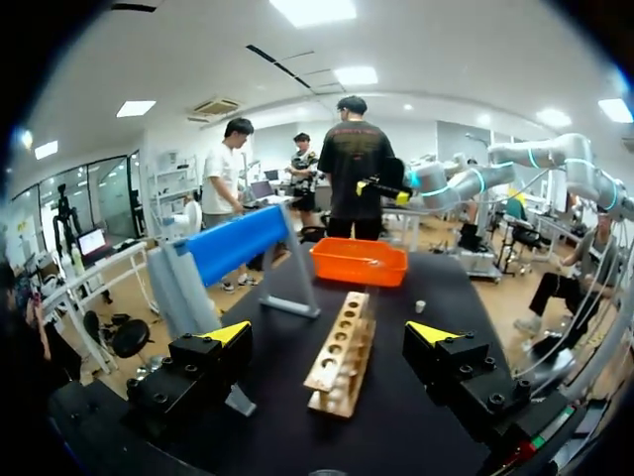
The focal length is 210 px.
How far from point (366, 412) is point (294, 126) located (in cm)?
592.2

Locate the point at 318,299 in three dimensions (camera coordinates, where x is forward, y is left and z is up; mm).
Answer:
(559, 24, -140)

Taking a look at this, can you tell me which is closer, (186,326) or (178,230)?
(186,326)

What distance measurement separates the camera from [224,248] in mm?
276

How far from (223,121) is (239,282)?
3.91 metres

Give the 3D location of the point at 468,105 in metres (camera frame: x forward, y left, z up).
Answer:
(2.497, -2.546, 2.583)

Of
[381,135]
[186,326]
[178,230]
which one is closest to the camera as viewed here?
[186,326]

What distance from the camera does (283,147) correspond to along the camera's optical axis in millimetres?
5206

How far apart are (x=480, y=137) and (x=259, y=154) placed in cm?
615.7

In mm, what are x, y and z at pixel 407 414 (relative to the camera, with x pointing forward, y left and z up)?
(240, -128, -264)

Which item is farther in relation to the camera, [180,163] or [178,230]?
[180,163]

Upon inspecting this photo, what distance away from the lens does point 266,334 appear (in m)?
0.43

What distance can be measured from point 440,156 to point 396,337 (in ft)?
17.32

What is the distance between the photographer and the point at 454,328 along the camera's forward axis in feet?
1.35

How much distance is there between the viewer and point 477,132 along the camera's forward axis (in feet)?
12.22

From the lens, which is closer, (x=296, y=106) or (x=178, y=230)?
(x=178, y=230)

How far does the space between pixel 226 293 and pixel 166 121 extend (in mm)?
3919

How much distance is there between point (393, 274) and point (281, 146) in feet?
18.50

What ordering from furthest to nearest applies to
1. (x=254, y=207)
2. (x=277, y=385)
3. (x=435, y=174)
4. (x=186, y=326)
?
(x=254, y=207)
(x=435, y=174)
(x=277, y=385)
(x=186, y=326)

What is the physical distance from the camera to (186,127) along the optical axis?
3.49 meters

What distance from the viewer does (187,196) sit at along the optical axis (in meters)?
3.92

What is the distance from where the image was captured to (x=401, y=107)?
350.4 cm

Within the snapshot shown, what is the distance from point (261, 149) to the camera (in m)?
5.40
